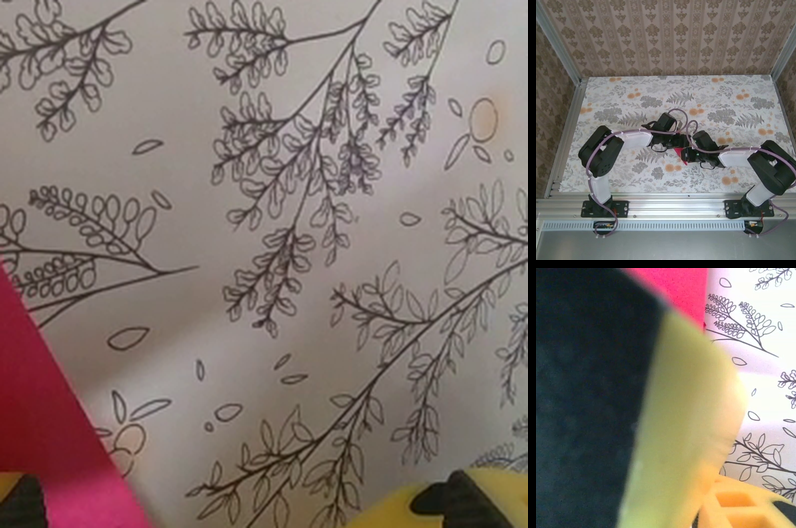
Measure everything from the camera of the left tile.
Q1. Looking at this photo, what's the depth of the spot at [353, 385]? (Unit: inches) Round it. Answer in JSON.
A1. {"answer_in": 6}

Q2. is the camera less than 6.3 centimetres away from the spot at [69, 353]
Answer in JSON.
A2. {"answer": false}

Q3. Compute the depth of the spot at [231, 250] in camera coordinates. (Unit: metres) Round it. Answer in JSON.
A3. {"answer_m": 0.12}

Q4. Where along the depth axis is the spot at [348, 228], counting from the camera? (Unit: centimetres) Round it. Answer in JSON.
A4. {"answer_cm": 14}

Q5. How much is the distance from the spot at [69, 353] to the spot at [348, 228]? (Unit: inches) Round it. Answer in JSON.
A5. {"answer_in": 2}

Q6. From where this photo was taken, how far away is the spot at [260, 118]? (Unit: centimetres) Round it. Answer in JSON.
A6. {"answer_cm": 12}

